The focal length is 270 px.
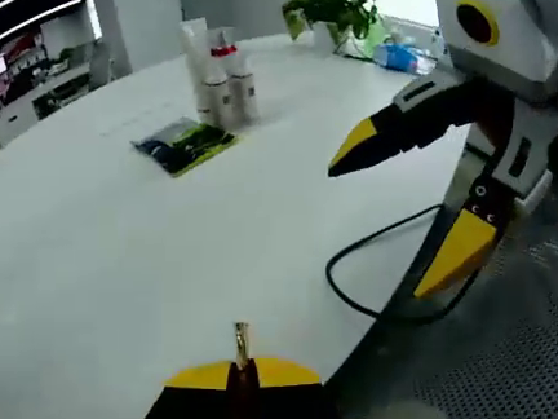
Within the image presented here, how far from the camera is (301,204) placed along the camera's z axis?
0.975ft

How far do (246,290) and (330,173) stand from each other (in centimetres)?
11.6

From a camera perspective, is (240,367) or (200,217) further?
(200,217)

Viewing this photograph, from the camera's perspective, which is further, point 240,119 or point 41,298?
point 240,119

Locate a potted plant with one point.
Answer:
(330, 4)

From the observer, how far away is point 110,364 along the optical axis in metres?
0.164

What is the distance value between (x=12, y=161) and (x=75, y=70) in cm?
212.0

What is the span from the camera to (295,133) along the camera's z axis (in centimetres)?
41.8

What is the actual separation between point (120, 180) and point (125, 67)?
8.829 feet

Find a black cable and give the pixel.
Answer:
(330, 267)

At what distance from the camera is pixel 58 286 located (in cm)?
21.5

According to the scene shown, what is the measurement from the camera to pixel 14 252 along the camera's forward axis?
0.246m

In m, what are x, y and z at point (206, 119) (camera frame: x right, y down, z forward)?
(-0.117, -0.151, 0.428)

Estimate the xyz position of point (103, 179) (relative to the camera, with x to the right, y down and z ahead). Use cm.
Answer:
(-26.3, -5.2, 35.5)

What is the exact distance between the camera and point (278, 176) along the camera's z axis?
0.336 meters

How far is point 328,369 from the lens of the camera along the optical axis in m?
0.171

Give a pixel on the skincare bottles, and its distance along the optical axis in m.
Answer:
(222, 80), 0.379 m

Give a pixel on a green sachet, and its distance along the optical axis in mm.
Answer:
(186, 145), 395 mm

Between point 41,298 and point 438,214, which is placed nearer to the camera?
point 41,298

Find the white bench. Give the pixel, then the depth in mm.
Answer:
[120,247], 255 mm

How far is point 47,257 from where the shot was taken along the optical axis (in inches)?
9.55

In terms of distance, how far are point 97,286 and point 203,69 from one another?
33.2 cm
